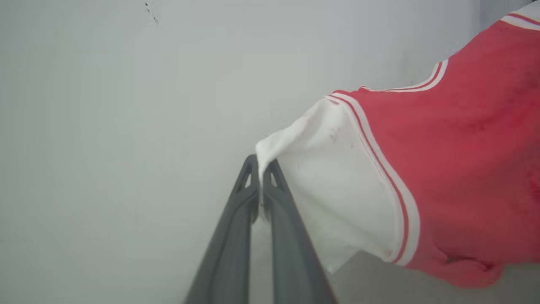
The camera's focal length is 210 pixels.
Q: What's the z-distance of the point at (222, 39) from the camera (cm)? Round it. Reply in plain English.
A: The distance between the lens and the point at (222, 39) is 40 centimeters.
